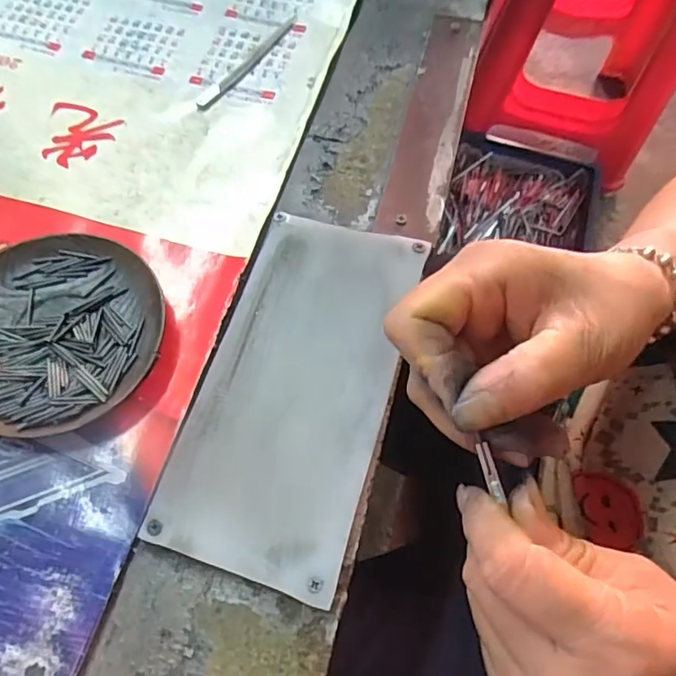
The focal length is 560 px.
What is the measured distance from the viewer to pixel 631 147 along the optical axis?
3.499 ft

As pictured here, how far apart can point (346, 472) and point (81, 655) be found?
14.1 centimetres

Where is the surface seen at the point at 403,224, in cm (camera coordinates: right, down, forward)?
(3.8, -6.7, 34.1)

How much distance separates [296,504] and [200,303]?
0.125 meters

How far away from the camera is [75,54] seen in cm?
40.1

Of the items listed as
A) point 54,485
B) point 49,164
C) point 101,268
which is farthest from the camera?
point 49,164

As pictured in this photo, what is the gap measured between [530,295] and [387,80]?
251mm

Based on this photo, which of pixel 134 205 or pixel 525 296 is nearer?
pixel 525 296

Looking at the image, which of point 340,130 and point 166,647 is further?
point 340,130

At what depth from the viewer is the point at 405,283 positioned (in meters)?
0.317

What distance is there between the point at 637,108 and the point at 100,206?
982mm

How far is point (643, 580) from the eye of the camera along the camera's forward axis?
0.199m

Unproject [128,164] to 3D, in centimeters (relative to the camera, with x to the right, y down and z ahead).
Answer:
(-13.5, -11.1, 35.6)

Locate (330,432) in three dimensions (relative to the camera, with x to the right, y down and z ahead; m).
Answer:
(-0.004, 0.047, 0.278)

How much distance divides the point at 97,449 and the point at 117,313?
75 mm

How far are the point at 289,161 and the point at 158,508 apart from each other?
0.737 feet

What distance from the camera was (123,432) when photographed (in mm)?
281

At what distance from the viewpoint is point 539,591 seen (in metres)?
0.173

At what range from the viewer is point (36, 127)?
36.6 cm

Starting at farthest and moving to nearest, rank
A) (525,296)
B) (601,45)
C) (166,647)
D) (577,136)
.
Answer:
1. (601,45)
2. (577,136)
3. (166,647)
4. (525,296)

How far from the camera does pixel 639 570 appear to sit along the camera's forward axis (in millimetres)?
203

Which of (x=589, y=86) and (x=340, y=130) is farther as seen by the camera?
(x=589, y=86)

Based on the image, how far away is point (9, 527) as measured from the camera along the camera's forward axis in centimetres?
25.8
